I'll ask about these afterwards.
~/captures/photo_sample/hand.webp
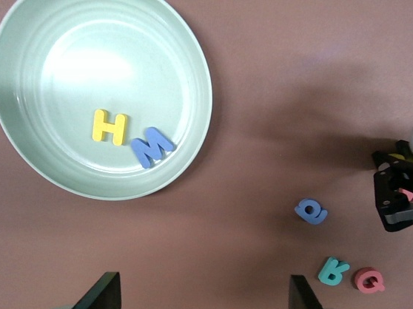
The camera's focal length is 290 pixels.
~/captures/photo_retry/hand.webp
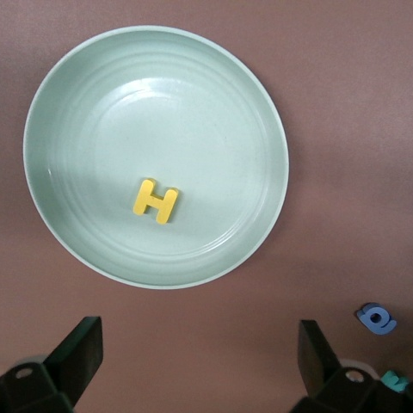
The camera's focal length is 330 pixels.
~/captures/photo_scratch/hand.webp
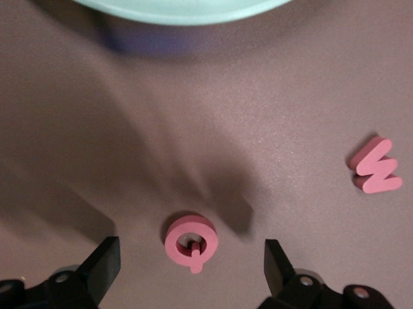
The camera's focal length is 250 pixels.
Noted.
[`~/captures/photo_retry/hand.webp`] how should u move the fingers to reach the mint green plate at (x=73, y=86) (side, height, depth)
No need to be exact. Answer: Left: 10 centimetres, then up: 15 centimetres, then forward: 9 centimetres.
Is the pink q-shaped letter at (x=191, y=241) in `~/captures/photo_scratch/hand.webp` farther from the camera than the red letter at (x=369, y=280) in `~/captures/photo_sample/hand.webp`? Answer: No.
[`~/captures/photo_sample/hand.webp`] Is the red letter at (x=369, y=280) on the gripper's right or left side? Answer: Right.
